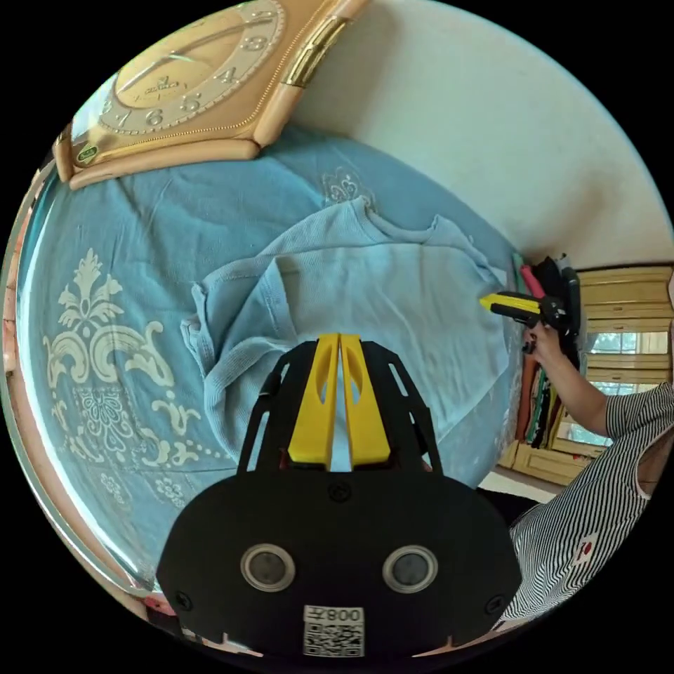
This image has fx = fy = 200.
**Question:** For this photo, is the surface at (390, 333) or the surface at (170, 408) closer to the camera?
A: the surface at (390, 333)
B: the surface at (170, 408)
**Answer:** B: the surface at (170, 408)

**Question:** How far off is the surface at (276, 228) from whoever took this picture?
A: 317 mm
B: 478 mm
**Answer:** A: 317 mm

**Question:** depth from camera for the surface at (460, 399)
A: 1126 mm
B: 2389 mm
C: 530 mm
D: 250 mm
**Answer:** C: 530 mm

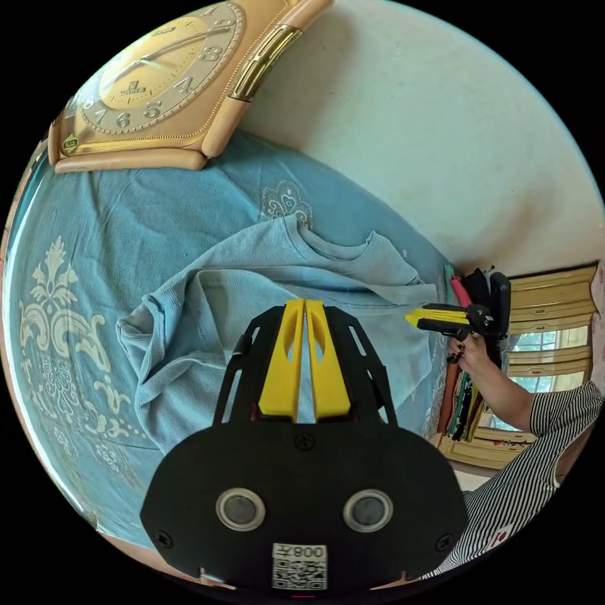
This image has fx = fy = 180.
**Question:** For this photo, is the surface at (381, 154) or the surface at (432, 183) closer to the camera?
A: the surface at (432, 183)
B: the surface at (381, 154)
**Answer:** B: the surface at (381, 154)

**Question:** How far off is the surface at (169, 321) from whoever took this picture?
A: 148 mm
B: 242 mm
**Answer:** B: 242 mm

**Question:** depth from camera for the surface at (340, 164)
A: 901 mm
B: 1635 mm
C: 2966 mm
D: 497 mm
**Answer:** D: 497 mm

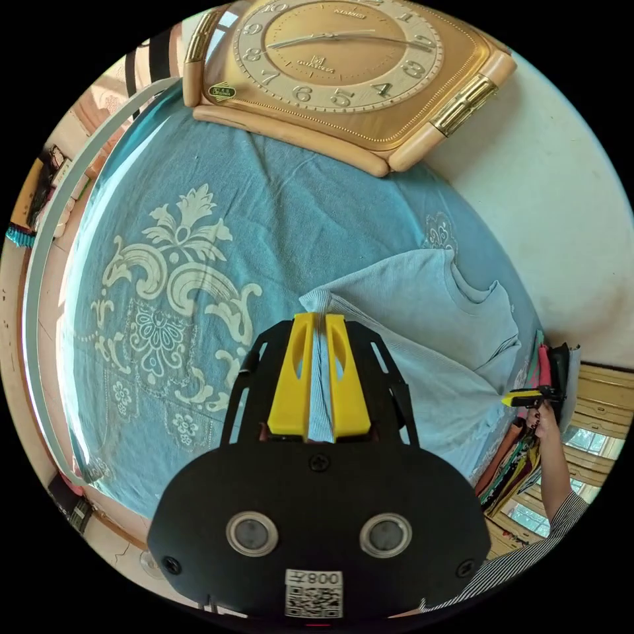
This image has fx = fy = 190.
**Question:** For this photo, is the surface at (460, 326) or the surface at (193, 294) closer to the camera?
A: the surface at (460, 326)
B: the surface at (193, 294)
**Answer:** B: the surface at (193, 294)

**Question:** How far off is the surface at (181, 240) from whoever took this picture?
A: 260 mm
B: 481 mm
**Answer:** A: 260 mm

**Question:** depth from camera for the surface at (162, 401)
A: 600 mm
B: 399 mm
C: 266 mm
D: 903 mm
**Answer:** C: 266 mm

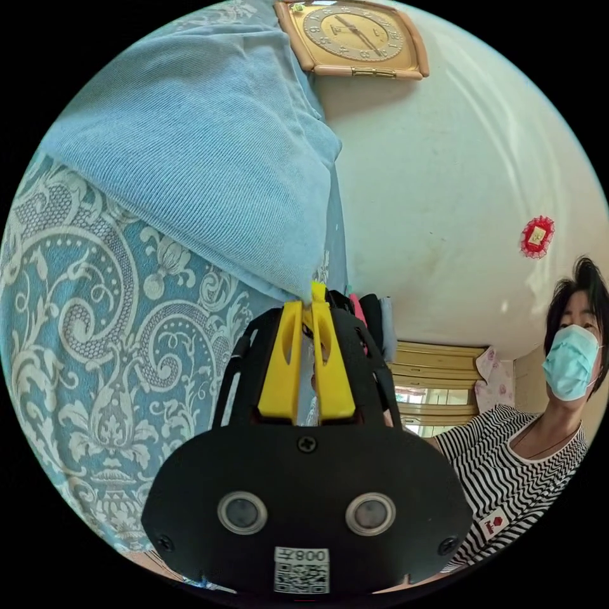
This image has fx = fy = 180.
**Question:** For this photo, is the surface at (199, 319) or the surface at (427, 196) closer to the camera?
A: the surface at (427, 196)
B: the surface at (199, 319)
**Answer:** B: the surface at (199, 319)

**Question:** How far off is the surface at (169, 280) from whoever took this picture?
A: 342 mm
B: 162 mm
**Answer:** B: 162 mm

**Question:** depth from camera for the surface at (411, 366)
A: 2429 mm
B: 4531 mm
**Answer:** A: 2429 mm

